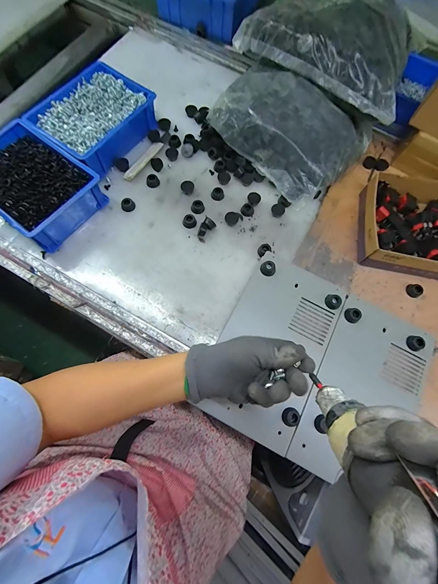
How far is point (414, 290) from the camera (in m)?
0.460
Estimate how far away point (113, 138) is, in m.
0.487
